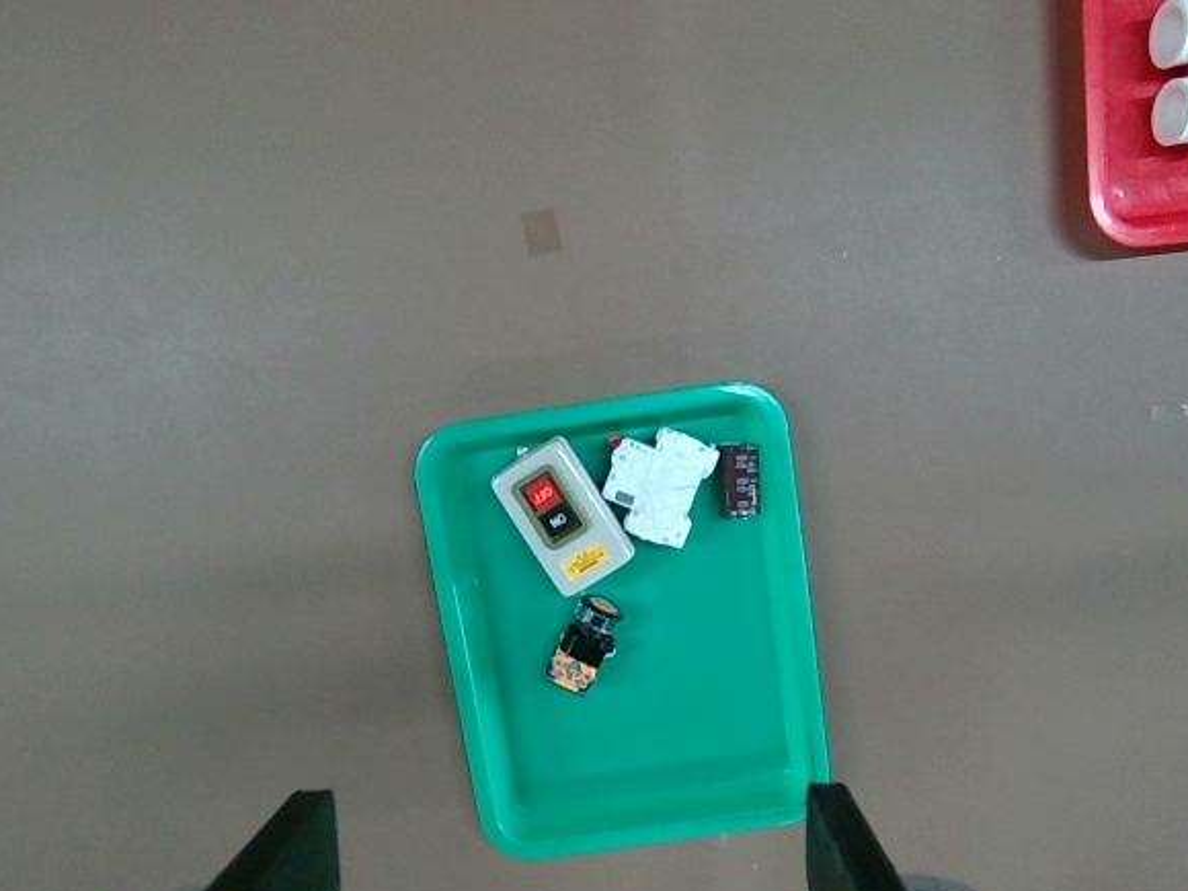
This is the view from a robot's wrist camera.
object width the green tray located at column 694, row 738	26.4 centimeters
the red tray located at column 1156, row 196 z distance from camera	55.8 centimeters
